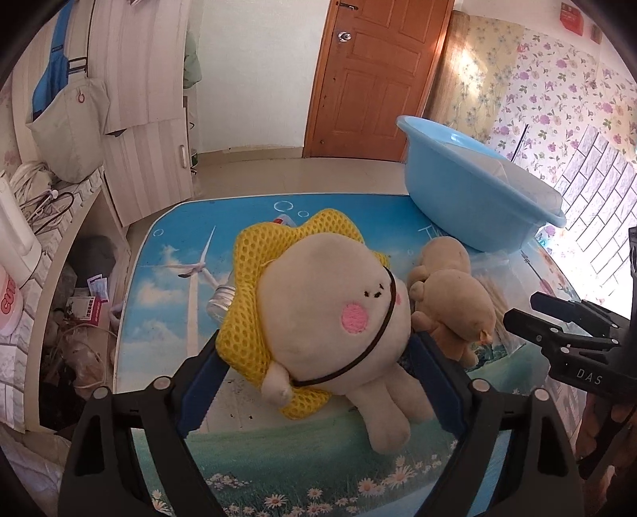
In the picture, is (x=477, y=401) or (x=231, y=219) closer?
(x=477, y=401)

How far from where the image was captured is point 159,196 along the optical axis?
0.794 m

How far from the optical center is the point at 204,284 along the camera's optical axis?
0.528ft

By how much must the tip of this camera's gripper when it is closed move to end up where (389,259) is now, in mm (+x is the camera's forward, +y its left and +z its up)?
(77, -61, 41)

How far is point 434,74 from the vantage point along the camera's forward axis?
1237 mm

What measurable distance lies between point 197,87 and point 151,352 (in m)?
1.440

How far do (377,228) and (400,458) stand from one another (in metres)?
0.201

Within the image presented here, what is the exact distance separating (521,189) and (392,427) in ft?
0.783

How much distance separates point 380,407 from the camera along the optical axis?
3.97 inches

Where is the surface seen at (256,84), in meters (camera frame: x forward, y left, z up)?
(1.072, 0.357, 1.031)

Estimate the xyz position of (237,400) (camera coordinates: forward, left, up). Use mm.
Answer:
(113, 45, -73)

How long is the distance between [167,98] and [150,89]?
6.9cm

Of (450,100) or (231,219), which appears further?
(450,100)

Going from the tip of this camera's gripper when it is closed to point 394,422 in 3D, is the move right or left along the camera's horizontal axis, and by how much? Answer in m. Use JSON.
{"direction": "right", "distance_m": 0.036}

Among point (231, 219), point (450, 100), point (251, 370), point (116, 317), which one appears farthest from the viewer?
point (450, 100)

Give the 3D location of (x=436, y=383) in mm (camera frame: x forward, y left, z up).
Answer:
(77, -44, -45)

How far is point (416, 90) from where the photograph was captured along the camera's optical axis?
4.418 ft

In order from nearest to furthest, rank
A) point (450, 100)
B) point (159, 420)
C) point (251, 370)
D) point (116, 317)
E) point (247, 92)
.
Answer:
point (159, 420), point (251, 370), point (116, 317), point (247, 92), point (450, 100)

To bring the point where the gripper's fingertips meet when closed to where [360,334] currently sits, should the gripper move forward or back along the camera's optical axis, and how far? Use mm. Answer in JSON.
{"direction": "back", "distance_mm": 39}

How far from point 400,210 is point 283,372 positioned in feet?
0.771

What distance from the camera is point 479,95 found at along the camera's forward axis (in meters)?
1.062

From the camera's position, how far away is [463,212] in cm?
20.9

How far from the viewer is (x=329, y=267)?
100 millimetres

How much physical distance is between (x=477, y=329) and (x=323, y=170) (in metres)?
1.515

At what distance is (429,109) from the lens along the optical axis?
1436mm

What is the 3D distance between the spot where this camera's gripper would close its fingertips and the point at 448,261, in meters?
0.099

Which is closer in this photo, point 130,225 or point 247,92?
point 130,225
